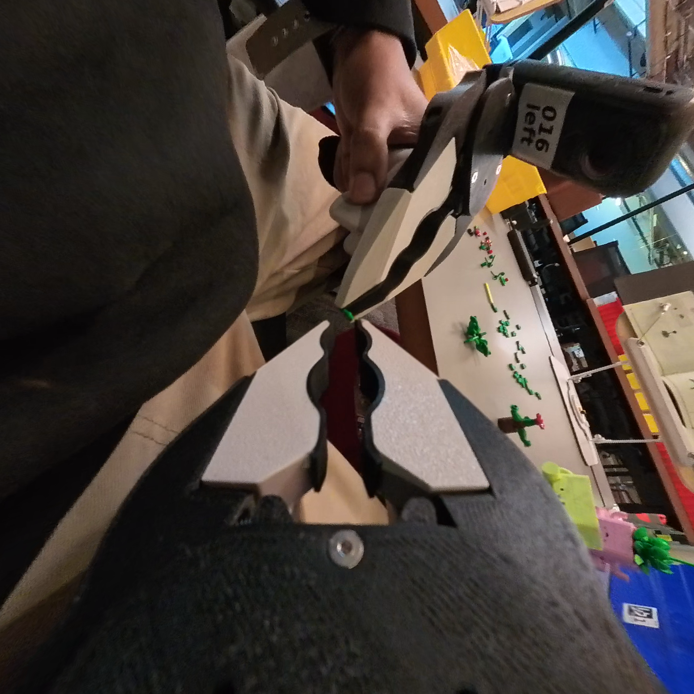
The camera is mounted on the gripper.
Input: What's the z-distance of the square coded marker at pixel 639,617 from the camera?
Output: 0.338 m
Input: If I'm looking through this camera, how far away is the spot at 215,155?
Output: 0.109 m
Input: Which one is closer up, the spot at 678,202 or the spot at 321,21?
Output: The spot at 321,21
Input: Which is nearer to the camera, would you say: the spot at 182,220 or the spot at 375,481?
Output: The spot at 375,481
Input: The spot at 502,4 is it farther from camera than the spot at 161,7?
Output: Yes
